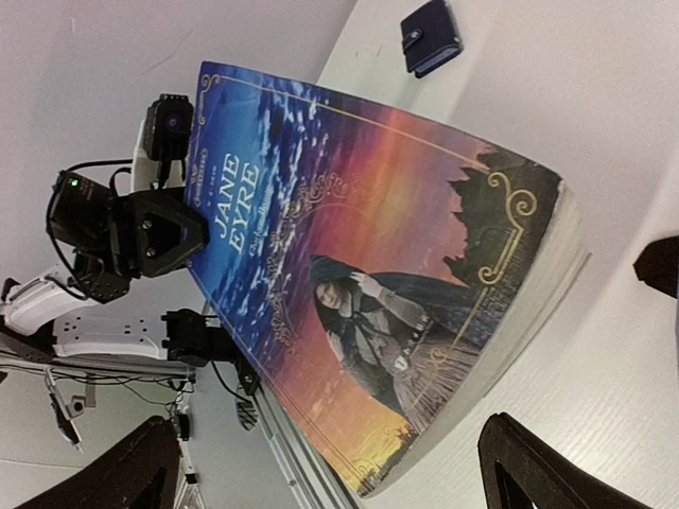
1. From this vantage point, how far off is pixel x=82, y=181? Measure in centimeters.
28.7 centimeters
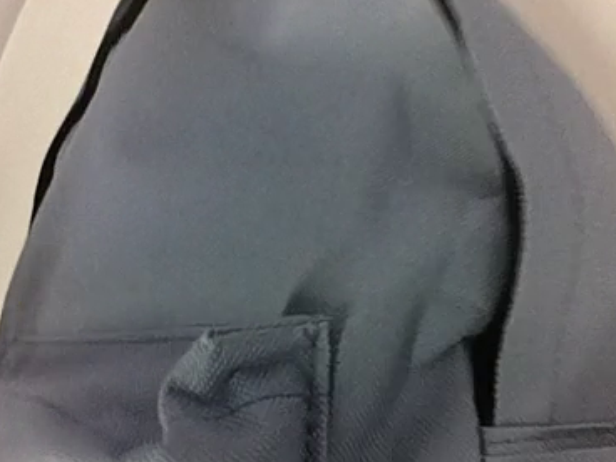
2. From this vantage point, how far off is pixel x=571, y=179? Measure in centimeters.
14.0 centimeters
